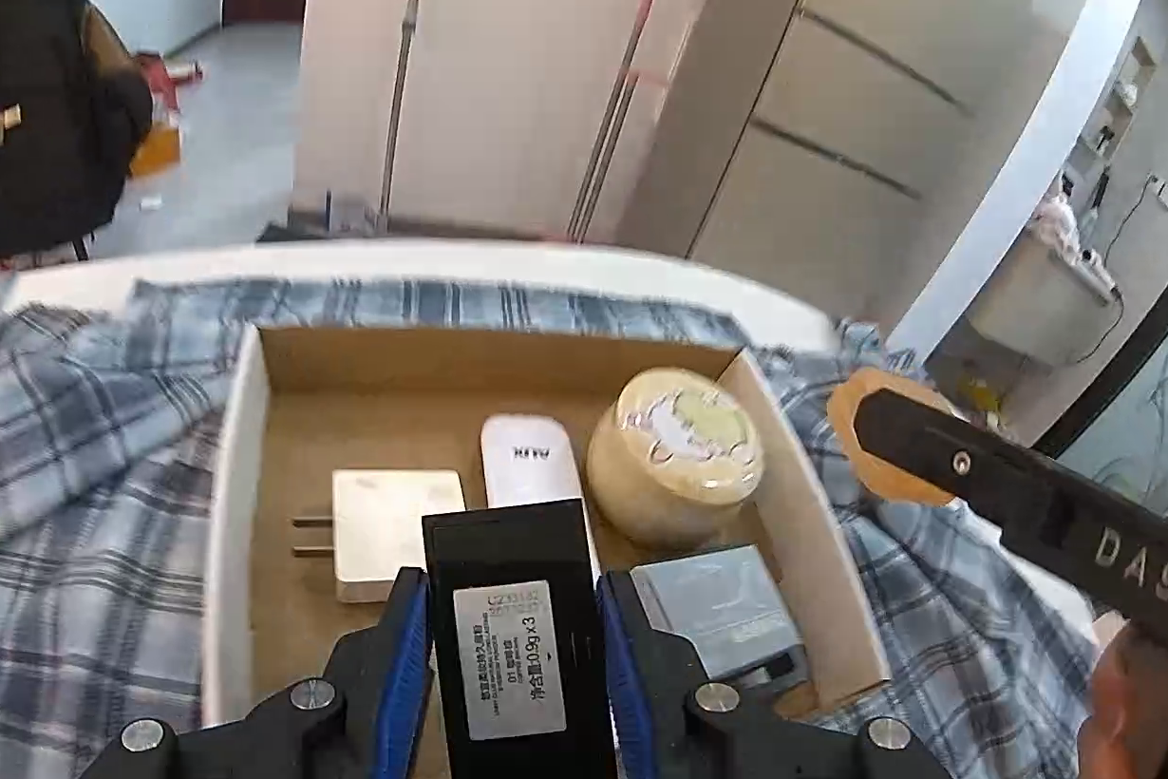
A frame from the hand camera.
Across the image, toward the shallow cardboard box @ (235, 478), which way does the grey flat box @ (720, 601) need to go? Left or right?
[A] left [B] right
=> A
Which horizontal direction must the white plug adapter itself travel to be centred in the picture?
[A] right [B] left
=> A
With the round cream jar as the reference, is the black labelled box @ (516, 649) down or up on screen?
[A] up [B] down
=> B
